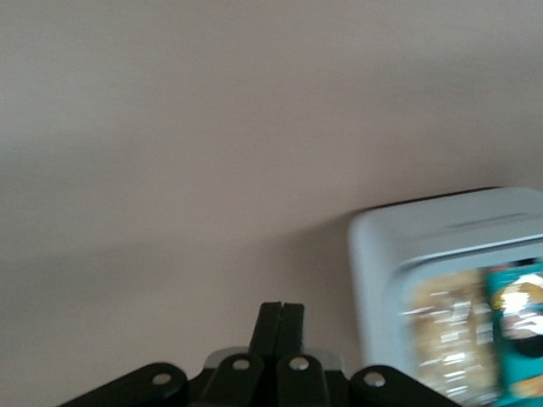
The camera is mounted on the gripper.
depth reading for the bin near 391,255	23.4 centimeters
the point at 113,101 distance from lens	30.9 centimeters
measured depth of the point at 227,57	30.3 centimeters
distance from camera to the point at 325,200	32.9 centimeters
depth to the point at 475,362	25.5 centimeters
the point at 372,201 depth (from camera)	33.0 centimeters
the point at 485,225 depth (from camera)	24.7 centimeters
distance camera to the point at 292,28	29.9 centimeters
